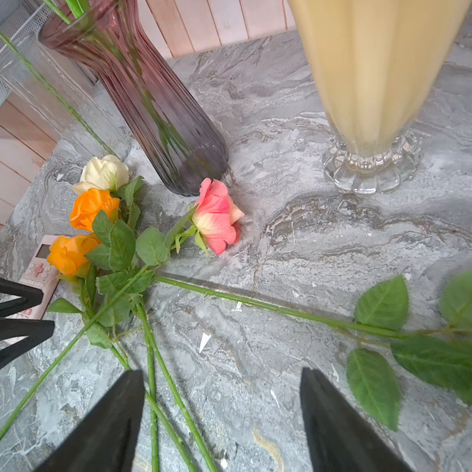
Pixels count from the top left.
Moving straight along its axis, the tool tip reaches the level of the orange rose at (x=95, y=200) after 29 cm.
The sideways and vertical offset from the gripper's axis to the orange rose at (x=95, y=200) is 18 cm left and 4 cm down.
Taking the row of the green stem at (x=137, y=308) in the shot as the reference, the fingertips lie below it.
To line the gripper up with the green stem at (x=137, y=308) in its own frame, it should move 10 cm left and 13 cm down.
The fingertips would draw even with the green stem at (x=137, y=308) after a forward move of 18 cm.
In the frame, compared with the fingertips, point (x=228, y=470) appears lower.
